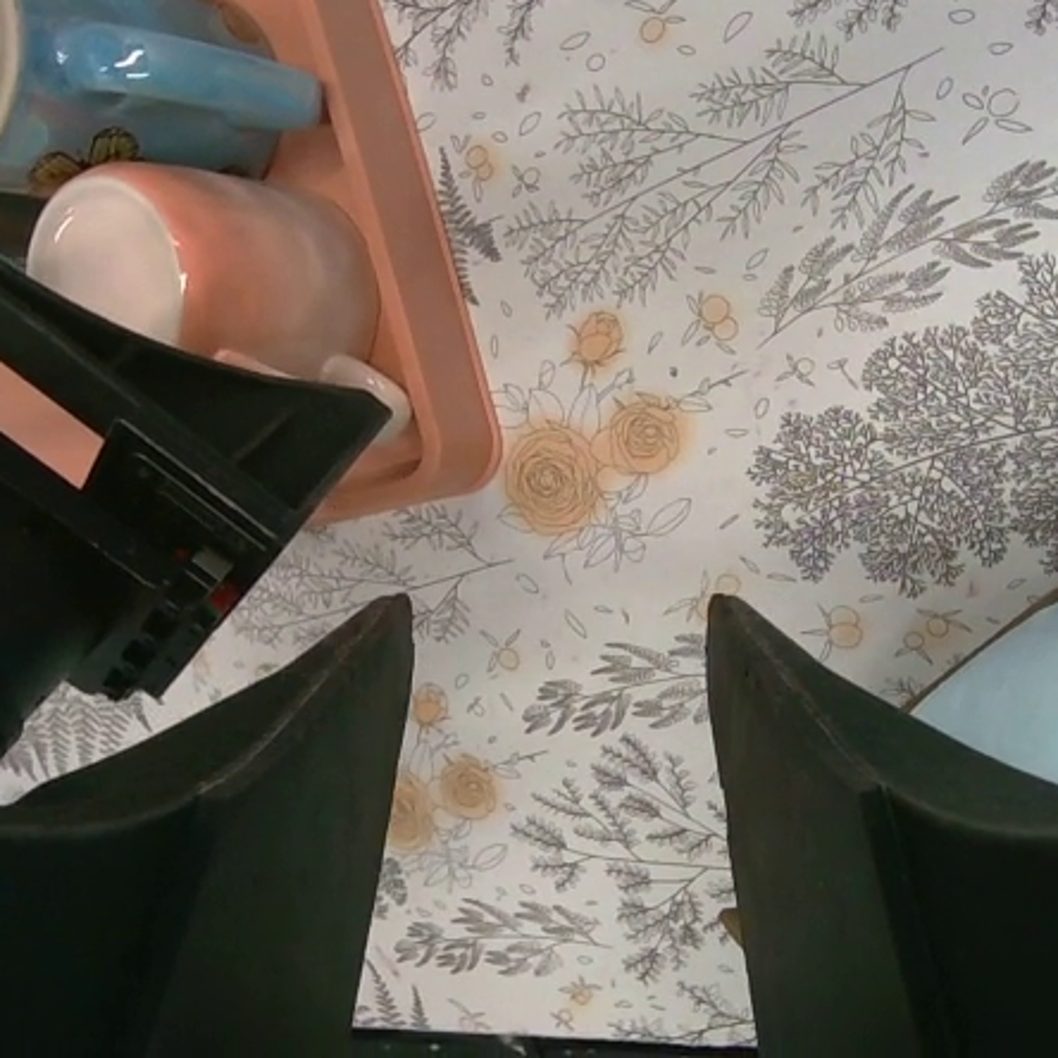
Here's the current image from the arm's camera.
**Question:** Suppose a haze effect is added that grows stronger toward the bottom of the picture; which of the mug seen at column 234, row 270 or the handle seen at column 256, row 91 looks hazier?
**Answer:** the mug

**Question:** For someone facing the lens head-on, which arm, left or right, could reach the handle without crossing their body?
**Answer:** right

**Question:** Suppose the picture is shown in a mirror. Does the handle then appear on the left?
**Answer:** no

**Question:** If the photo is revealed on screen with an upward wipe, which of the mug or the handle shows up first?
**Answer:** the mug

